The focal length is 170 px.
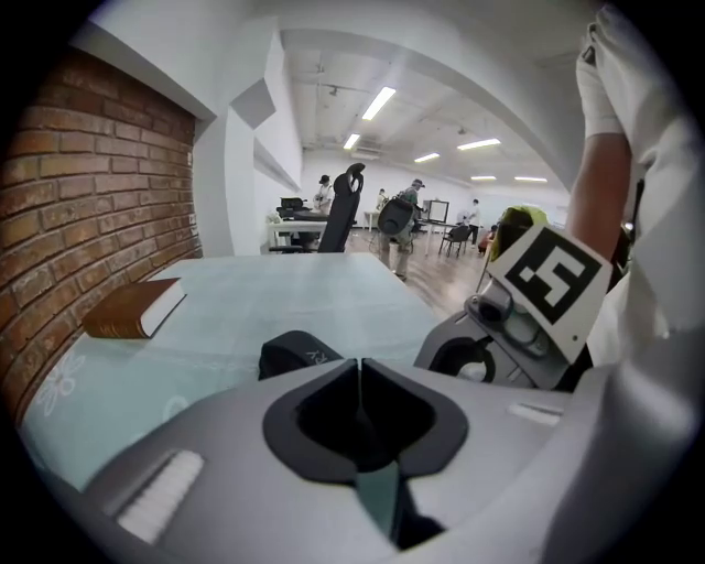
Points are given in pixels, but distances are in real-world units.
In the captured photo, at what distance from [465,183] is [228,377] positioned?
730.4cm

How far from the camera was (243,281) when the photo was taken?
37.6cm

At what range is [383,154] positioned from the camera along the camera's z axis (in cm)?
464.9

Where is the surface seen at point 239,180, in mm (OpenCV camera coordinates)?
(-672, -583, 767)

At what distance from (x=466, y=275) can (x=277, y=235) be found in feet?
9.840

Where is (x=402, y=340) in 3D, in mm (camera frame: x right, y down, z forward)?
(73, 93, 239)

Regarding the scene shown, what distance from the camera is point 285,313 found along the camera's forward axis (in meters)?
0.279

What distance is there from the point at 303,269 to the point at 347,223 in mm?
393

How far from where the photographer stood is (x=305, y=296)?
337 mm

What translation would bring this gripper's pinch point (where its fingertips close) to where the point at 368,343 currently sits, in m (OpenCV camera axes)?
(0.012, 0.039, 0.122)

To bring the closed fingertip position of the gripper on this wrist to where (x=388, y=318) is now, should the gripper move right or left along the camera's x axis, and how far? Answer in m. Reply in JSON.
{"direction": "right", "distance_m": 0.052}

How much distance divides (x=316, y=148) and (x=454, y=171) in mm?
4685

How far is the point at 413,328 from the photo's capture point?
0.265 meters

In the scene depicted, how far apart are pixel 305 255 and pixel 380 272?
0.293 metres

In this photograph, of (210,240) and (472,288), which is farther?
(472,288)

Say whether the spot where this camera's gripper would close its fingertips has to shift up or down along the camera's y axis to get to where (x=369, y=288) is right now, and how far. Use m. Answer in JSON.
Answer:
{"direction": "up", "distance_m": 0.034}

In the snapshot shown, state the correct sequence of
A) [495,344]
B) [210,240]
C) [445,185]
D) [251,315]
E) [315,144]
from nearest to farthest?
[495,344]
[251,315]
[210,240]
[315,144]
[445,185]

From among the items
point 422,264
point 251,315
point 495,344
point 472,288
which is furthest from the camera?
point 422,264

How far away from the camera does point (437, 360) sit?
13.5 cm

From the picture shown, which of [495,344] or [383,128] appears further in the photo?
[383,128]

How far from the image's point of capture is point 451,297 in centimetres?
190.5

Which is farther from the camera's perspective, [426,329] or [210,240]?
[210,240]

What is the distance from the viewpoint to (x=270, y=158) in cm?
158.5

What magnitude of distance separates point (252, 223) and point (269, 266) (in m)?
0.786

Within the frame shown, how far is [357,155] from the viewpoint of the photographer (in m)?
4.642

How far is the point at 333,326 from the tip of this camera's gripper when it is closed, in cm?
15.7

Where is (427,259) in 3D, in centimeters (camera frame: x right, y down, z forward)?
(155.9, -43.7, 336.3)
